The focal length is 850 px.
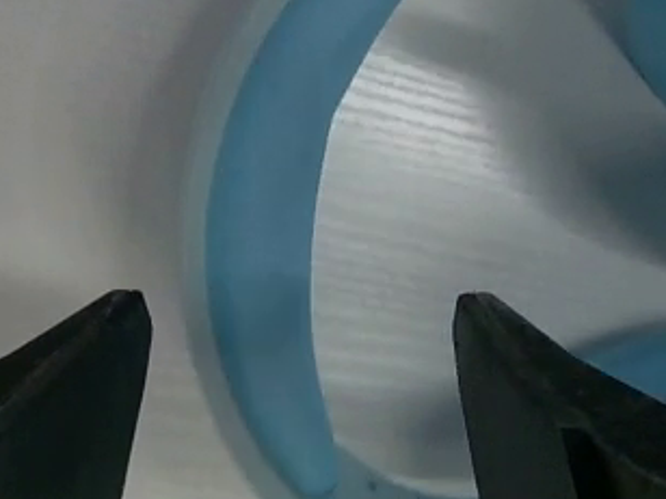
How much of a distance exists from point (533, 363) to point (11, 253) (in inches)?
5.35

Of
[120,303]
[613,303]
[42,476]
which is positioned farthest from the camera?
[613,303]

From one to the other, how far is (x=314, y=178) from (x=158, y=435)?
0.08 meters

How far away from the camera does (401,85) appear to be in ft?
0.72

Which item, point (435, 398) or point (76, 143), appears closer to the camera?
point (76, 143)

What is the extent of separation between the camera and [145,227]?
0.674ft

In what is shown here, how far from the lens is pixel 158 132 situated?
0.667ft

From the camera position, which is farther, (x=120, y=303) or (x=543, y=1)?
(x=543, y=1)

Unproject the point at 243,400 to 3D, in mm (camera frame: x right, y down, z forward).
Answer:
(-18, 31, 175)

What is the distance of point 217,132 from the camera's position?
6.40 inches

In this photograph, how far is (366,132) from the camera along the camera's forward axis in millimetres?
218

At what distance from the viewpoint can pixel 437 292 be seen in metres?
0.23

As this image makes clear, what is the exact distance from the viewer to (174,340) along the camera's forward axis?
21.1 cm

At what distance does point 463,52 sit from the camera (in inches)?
8.76

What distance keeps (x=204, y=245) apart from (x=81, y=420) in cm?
5.9

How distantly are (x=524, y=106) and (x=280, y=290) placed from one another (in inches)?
3.74

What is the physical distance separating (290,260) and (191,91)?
0.06 m

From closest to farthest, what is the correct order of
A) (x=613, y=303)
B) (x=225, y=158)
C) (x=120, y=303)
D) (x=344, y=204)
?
(x=120, y=303), (x=225, y=158), (x=344, y=204), (x=613, y=303)

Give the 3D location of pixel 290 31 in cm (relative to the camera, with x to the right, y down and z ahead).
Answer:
(-0.8, -4.1, 15.9)

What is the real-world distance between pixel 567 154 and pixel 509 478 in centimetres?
14.6

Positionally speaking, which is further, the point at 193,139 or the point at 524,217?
the point at 524,217

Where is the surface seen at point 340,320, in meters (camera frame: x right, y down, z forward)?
(0.002, 0.018, 0.222)

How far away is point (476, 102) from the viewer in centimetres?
22.6
